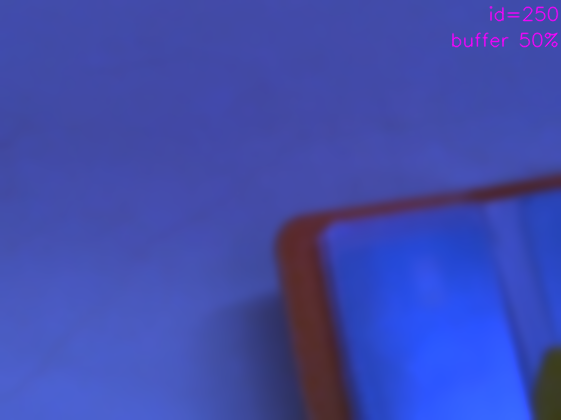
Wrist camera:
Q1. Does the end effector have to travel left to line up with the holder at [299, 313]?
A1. No

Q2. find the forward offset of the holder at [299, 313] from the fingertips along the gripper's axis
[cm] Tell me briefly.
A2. Approx. 2.5 centimetres.

